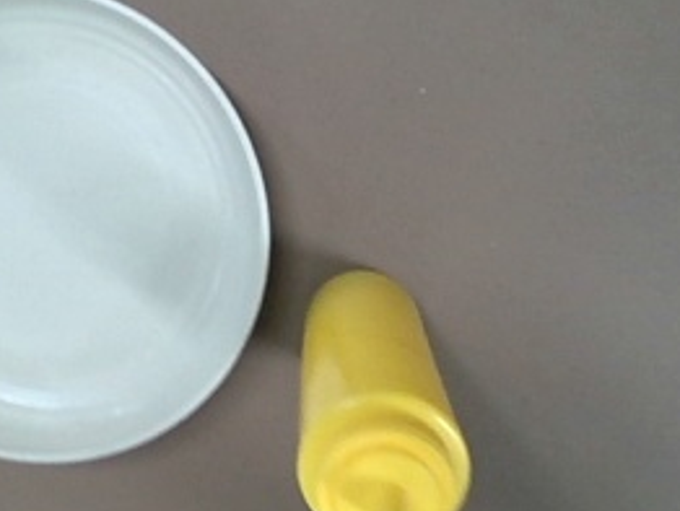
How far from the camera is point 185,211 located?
407mm

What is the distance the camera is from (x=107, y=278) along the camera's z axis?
16.36 inches

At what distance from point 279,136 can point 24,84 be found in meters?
0.11

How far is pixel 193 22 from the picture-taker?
396 millimetres

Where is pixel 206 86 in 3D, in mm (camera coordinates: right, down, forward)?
(-51, -64, 377)

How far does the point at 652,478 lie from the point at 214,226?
20.6 cm

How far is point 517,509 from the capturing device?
17.23 inches

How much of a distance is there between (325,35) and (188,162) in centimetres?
7.4

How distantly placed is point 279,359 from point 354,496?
156 mm

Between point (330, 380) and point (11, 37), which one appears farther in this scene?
point (11, 37)

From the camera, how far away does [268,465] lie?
0.44 m

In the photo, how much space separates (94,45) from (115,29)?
0.044ft

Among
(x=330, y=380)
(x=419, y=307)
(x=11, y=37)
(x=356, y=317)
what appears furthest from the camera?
(x=419, y=307)

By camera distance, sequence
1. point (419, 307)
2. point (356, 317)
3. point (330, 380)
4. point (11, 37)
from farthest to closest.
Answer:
point (419, 307)
point (11, 37)
point (356, 317)
point (330, 380)

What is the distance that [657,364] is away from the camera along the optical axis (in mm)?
423

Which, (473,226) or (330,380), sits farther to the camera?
(473,226)

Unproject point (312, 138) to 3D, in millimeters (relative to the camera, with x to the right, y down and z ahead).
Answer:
(-12, -47, 406)

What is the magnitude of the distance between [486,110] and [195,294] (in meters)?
0.14

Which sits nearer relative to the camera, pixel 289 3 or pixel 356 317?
pixel 356 317

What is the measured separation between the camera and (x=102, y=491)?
443 millimetres

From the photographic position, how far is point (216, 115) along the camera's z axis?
0.38 meters

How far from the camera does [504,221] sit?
412 mm

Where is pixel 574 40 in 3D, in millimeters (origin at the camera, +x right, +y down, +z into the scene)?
(87, -82, 396)
